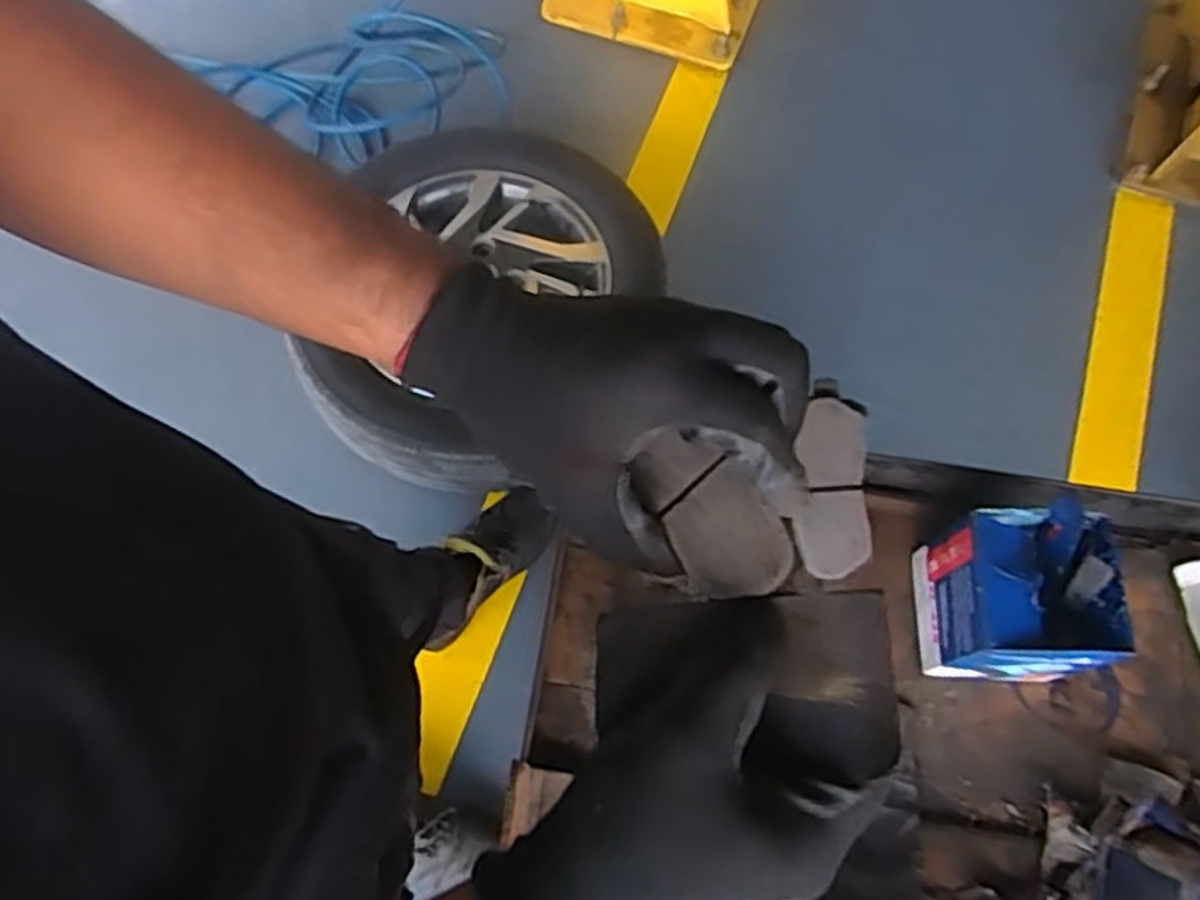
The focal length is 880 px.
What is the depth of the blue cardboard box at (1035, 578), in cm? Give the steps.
Edge pixels: (913, 590), (1125, 590)
Physical size ≈ 11.7 cm
Size in the image = 1125 - 913 = 212 px
Distance from the camera = focal length * physical size / size in the image = 880 * 11.7 / 212 = 48.6 cm
